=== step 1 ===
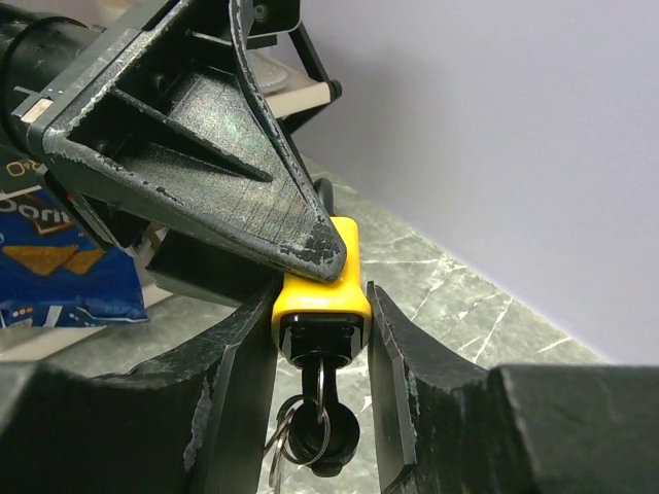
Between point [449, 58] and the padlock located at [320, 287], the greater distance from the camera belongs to point [449, 58].
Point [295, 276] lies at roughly 0.12 metres from the camera.
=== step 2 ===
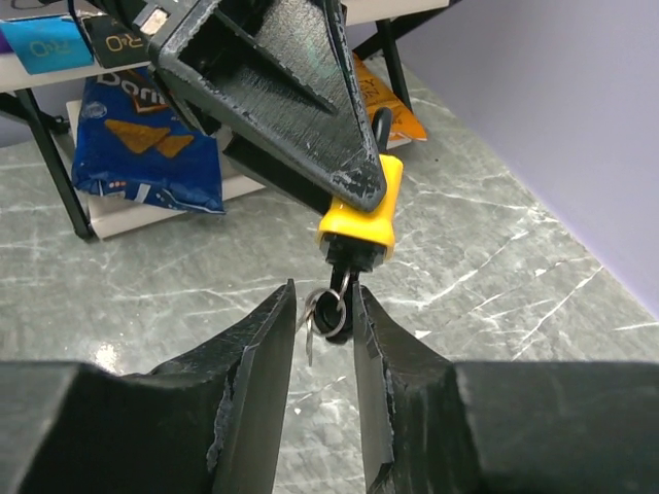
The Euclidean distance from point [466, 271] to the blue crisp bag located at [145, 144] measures 0.44 metres.
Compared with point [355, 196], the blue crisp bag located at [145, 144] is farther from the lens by 0.36 metres.
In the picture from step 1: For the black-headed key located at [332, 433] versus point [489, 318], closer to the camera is the black-headed key located at [332, 433].
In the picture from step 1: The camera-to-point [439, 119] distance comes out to 0.59 metres.
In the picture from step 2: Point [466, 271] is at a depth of 0.52 metres.
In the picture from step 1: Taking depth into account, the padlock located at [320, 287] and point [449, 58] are 0.51 metres apart.
